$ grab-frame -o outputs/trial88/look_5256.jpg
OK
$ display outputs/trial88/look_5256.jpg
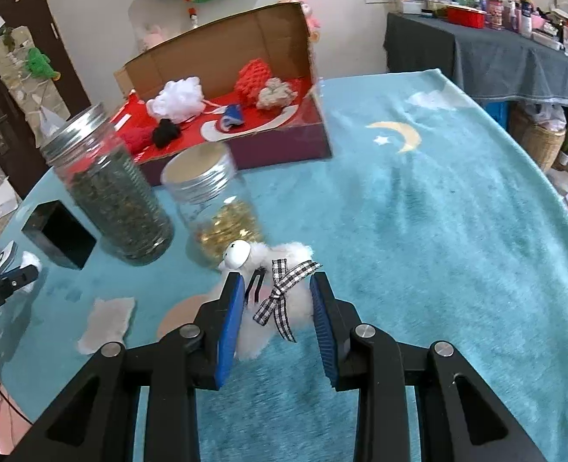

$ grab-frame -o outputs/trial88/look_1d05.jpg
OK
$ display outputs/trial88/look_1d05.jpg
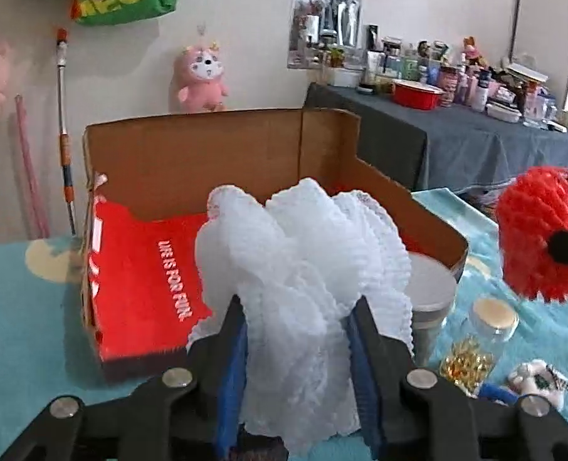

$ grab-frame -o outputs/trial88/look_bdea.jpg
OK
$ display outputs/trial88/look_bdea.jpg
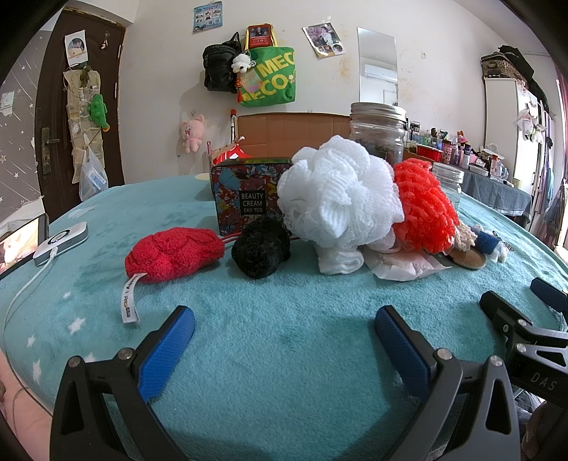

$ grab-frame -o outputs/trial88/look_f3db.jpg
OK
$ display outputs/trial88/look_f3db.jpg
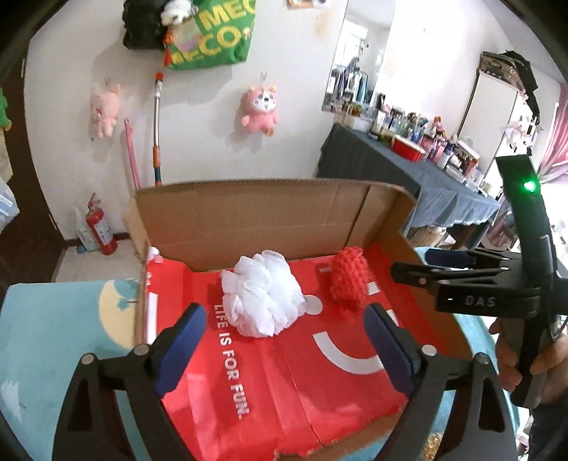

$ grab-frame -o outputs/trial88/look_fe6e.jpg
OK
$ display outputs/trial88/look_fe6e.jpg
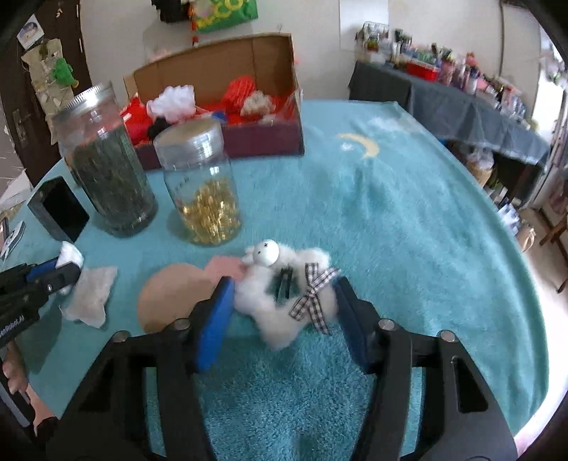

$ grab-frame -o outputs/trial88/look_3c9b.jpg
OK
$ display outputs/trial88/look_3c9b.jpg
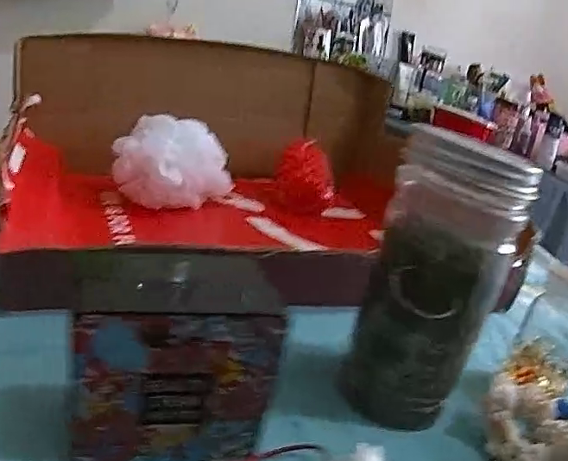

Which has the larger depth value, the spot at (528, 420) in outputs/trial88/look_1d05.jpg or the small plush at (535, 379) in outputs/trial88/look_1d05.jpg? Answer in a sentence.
The small plush at (535, 379) in outputs/trial88/look_1d05.jpg is further.
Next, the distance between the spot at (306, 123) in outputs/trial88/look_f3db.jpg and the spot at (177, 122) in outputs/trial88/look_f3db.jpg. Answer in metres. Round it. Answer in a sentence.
It comes to 0.67 m.
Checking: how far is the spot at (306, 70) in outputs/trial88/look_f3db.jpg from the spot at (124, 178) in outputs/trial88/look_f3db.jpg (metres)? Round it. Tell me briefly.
roughly 1.10 m
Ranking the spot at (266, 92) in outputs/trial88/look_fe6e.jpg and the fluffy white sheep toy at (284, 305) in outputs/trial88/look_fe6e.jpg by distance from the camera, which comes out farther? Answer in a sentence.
The spot at (266, 92) in outputs/trial88/look_fe6e.jpg is the more distant one.
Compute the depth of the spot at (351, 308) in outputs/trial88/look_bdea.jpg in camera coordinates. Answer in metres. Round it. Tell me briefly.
Maybe 0.12 m.
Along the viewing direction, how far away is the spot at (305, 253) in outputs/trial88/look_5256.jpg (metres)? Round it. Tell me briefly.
Depth: 0.13 m.
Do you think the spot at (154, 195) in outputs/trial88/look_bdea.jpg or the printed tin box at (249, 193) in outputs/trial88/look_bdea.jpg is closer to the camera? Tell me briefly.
Looks like the printed tin box at (249, 193) in outputs/trial88/look_bdea.jpg.
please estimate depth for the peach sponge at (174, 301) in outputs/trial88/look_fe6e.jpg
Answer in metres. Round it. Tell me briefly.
Roughly 0.11 m from the viewpoint.
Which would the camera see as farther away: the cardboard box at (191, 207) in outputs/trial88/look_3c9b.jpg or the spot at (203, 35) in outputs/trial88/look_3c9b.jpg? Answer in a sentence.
It's the spot at (203, 35) in outputs/trial88/look_3c9b.jpg.
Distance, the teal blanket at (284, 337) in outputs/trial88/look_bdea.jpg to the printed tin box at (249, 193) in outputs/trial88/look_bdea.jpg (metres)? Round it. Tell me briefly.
~0.12 m
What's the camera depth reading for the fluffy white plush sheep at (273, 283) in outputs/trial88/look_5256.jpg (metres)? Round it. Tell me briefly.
Estimated at 0.12 m.
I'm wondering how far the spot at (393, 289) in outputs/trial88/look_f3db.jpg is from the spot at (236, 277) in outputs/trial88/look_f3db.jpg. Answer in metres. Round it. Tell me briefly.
Roughly 0.25 m in a straight line.
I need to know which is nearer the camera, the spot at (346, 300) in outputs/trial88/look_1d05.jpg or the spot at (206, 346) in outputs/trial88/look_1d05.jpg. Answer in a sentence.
The spot at (206, 346) in outputs/trial88/look_1d05.jpg is closest.
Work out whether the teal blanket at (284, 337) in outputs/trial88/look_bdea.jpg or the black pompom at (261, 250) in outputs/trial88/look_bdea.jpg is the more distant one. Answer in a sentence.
I think the black pompom.
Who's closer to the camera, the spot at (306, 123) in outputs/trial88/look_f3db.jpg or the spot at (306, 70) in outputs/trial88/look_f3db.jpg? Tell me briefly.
Going with the spot at (306, 70) in outputs/trial88/look_f3db.jpg.
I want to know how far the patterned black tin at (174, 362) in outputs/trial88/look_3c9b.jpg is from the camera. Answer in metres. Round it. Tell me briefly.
Somewhere near 0.16 m.
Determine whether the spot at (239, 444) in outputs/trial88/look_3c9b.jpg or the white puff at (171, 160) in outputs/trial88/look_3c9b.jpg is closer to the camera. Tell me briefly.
the spot at (239, 444) in outputs/trial88/look_3c9b.jpg
